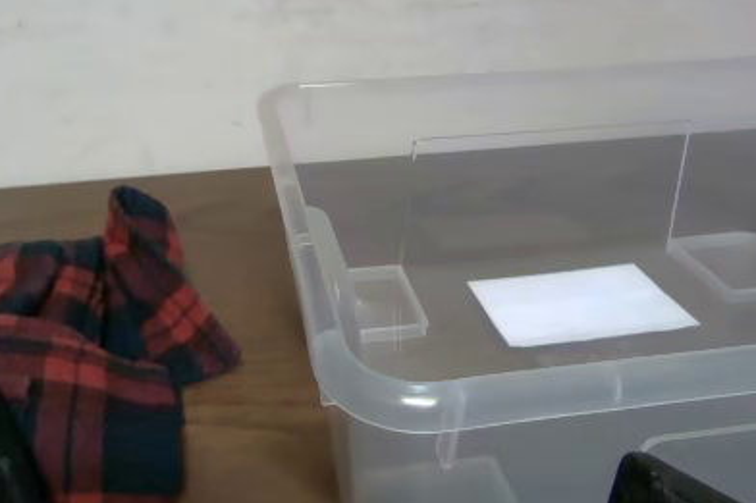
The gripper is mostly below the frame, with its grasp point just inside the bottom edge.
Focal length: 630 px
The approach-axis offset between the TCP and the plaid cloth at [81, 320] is 0.220 m.
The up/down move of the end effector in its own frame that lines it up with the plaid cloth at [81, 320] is 0.102 m down.
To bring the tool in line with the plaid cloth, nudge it left.
